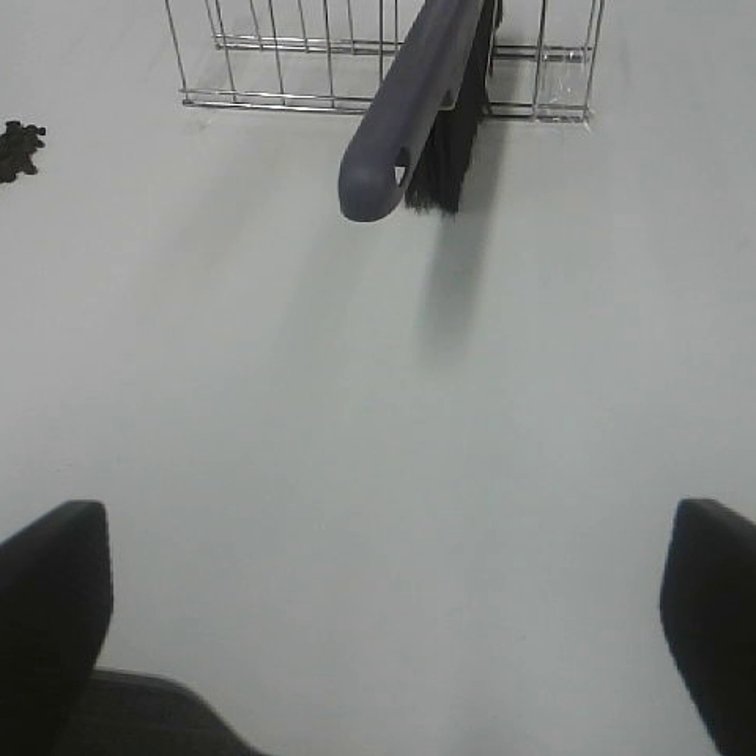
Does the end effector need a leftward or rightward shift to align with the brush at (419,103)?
right

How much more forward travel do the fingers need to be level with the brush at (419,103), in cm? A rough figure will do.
The brush at (419,103) is 28 centimetres ahead.

